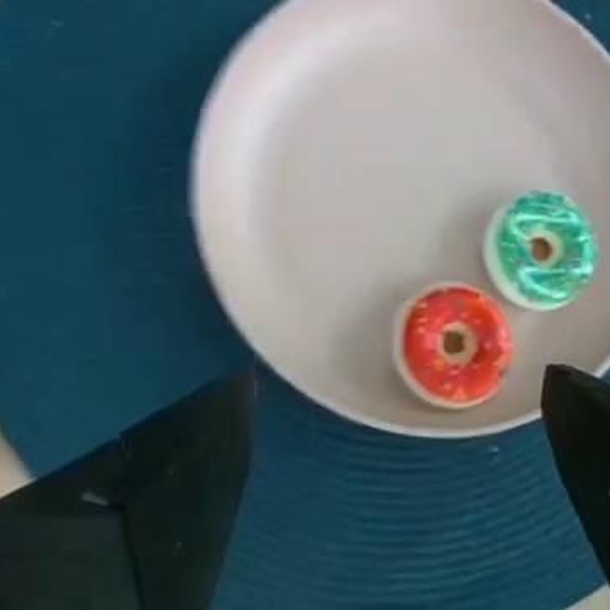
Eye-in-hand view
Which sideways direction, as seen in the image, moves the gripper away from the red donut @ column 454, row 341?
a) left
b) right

a

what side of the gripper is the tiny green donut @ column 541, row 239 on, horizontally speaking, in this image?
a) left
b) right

b

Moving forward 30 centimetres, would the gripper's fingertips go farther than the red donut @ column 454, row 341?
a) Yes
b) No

a

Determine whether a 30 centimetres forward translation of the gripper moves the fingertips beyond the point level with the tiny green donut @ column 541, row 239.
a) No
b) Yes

b

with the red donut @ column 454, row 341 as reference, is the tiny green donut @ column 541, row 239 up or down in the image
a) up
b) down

a

